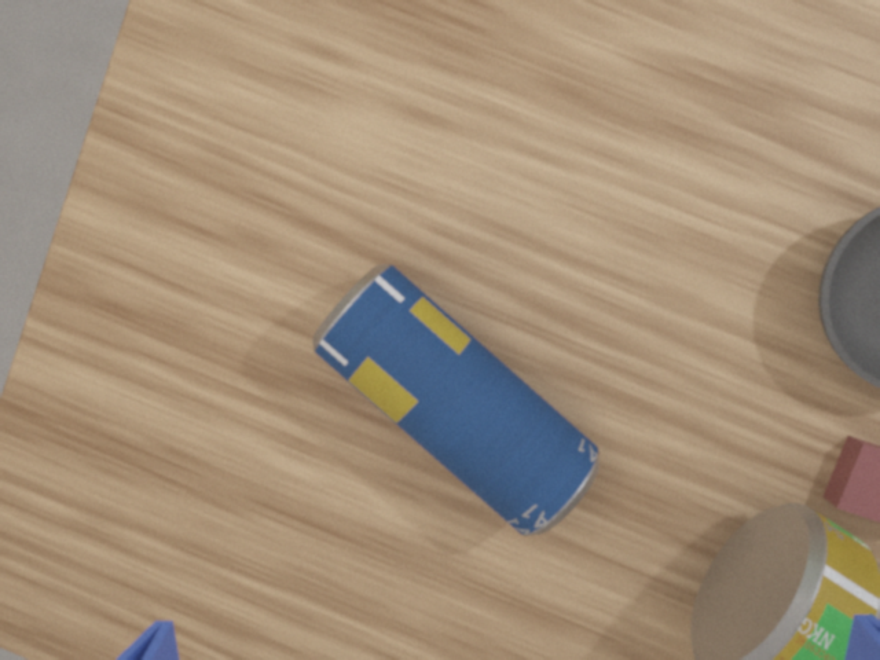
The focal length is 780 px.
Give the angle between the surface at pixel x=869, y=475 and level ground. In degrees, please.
0
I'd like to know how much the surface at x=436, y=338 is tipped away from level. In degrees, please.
42
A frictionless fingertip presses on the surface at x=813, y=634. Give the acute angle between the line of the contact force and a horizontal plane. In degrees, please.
83
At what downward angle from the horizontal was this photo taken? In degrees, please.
82
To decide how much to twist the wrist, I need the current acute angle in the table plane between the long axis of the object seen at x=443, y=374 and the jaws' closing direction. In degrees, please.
42
